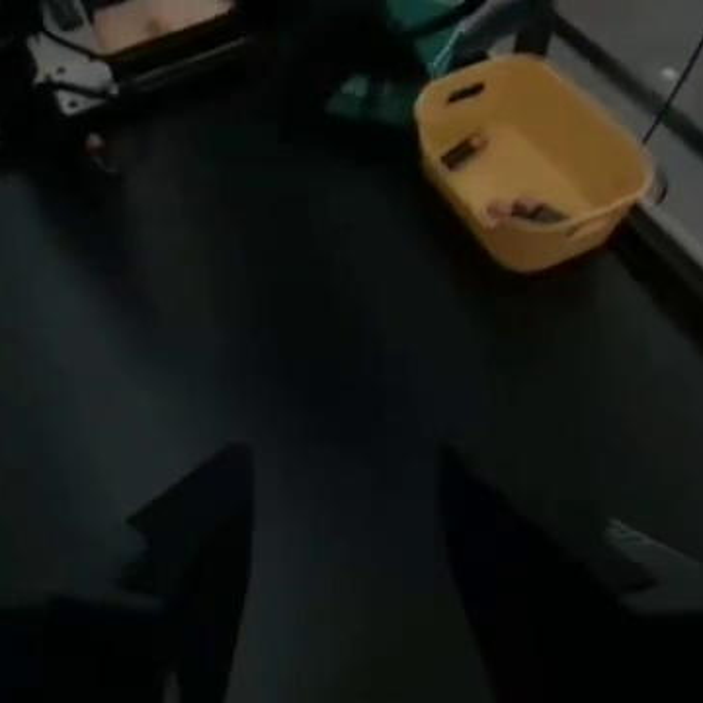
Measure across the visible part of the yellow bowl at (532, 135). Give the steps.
Real span ≈ 16.4 cm
Opposite edges: (453, 72), (602, 242)
Span in pixels = √((602 - 453)² + (242 - 72)²) = 226 px
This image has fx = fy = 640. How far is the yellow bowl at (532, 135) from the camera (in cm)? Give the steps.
Distance from the camera = focal length · real span / span in pixels = 640 · 16.4 / 226 = 46.4 cm
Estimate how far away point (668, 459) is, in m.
0.359
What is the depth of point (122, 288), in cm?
46.5
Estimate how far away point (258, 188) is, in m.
0.503
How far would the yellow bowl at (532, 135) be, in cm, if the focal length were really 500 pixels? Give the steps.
Distance from the camera = focal length · real span / span in pixels = 500 · 16.4 / 226 = 36.3 cm
